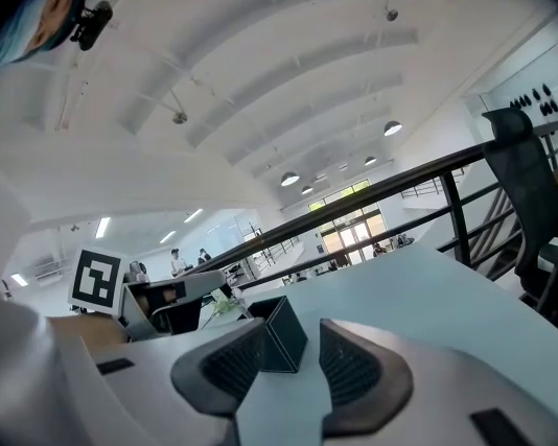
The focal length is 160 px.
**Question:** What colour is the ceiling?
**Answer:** White.

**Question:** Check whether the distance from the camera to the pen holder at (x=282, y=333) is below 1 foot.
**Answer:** Yes

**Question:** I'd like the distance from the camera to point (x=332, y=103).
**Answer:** 12.4 feet

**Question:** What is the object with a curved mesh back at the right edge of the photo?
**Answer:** An office chair.

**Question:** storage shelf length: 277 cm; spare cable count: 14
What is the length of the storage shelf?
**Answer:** 277 cm.

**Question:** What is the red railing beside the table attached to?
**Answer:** The railing is black, not red; it's attached to upright posts.

